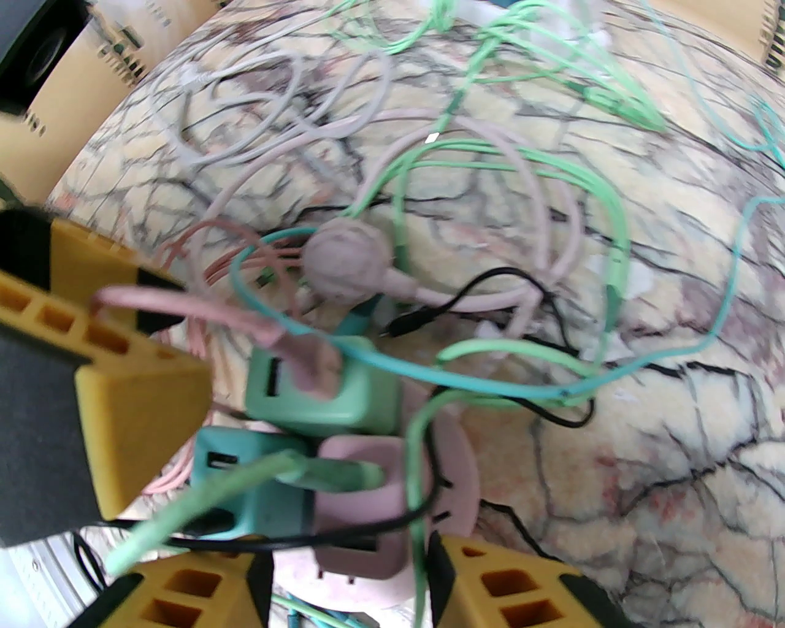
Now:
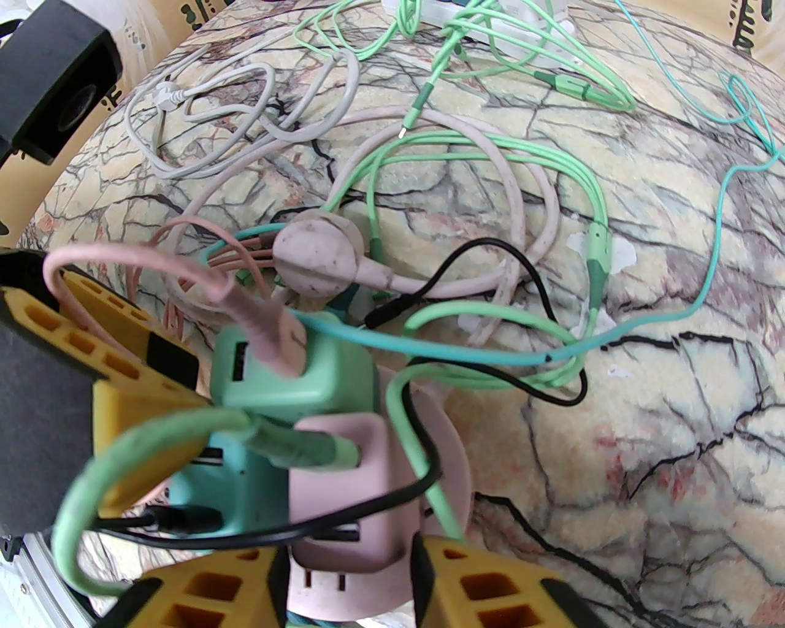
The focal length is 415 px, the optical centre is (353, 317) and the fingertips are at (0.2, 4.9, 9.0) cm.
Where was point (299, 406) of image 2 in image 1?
[329, 424]
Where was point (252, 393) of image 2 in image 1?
[284, 410]
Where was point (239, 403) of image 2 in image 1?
[271, 417]
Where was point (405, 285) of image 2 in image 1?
[429, 297]
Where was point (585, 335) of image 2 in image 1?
[599, 359]
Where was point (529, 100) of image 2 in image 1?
[559, 110]
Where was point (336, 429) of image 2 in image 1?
[364, 453]
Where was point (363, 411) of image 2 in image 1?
[389, 434]
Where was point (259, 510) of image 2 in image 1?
[270, 512]
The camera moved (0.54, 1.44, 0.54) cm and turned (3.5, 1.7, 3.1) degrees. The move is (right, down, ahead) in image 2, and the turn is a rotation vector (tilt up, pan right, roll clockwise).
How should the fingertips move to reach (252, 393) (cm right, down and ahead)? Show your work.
Same point in image 1: (284, 410)
Lens distortion: small
Corrected for the turn = (284, 410) rotated by (-3.5, -1.7, -3.1) degrees = (276, 442)
Disparity in y = 442 - 393 = 49 px
Pixels from centre = 442 - 317 = 125 px
Depth = (focal length * move down - pixels from centre * move ahead) / disparity = (415 * 1.44 - 125 * 0.54) / 49 = (597.6 - 67.5) / 49 = 530.1 / 49 = 10.8 cm
Right of the camera = (x - centre x) * depth / focal length = (252 - 353) * 10.8 / 415 = -2.6 cm
Down from the camera = (y - centre y) * depth / focal length = (393 - 317) * 10.8 / 415 = 2.0 cm
Offset = (right, down, depth) - fingertips = (-2.6, 2.0, 10.8) - (0.2, 4.9, 9.0) = (-2.8, -2.9, 1.8) cm
Would closing now pinch that exact spot? no
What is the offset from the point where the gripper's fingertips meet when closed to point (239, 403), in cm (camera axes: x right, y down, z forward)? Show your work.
Same point in image 1: (271, 417)
Lens distortion: small
Corrected for the turn = (271, 417) rotated by (-3.5, -1.7, -3.1) degrees = (263, 450)
Disparity in y = 450 - 403 = 47 px
Pixels from centre = 450 - 317 = 133 px
Depth = (focal length * move down - pixels from centre * move ahead) / disparity = (415 * 1.44 - 133 * 0.54) / 47 = (597.6 - 71.82) / 47 = 525.78 / 47 = 11.2 cm
Right of the camera = (x - centre x) * depth / focal length = (239 - 353) * 11.2 / 415 = -3.1 cm
Down from the camera = (y - centre y) * depth / focal length = (403 - 317) * 11.2 / 415 = 2.3 cm
Offset = (right, down, depth) - fingertips = (-3.1, 2.3, 11.2) - (0.2, 4.9, 9.0) = (-3.3, -2.6, 2.2) cm
Would closing now pinch that exact spot? no
